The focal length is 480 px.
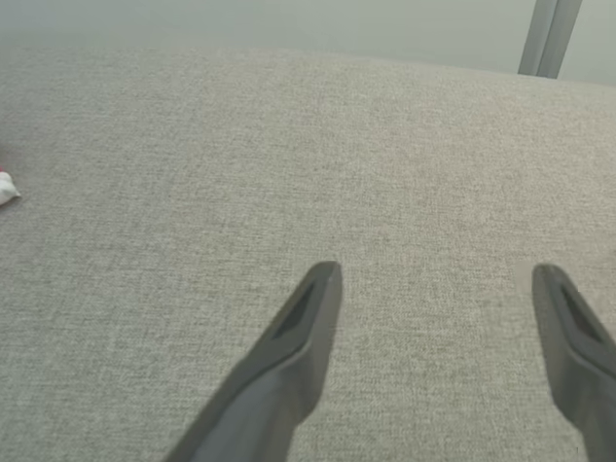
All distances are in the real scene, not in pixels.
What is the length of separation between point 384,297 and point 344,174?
0.09 m

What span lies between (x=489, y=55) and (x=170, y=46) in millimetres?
485

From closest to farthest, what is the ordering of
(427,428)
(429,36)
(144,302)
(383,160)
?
1. (427,428)
2. (144,302)
3. (383,160)
4. (429,36)

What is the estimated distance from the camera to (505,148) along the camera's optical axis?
0.910ft

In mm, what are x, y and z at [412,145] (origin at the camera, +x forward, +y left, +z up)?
(279, -62, 52)

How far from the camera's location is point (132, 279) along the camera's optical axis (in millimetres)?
207

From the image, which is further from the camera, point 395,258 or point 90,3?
point 90,3

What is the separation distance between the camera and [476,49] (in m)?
0.69

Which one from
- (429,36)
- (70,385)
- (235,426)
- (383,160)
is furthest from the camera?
(429,36)

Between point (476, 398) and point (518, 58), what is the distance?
67.1 centimetres

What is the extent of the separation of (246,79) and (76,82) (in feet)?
0.35

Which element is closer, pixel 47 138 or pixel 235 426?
pixel 235 426

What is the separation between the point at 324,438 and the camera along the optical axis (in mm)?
154

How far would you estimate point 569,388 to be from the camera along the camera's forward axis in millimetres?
73

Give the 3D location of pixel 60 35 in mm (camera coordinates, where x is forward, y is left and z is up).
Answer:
(433, 193, 156)

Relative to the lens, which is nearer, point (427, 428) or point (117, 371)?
point (427, 428)

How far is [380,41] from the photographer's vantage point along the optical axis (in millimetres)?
700

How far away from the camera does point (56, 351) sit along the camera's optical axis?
18.4cm

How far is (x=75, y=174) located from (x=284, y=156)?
0.10 m

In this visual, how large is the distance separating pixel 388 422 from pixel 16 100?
29.7cm

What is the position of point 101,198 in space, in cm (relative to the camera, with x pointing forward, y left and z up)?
(24.5, 9.2, 1.4)

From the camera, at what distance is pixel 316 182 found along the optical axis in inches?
9.87

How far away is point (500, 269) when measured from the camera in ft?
0.66
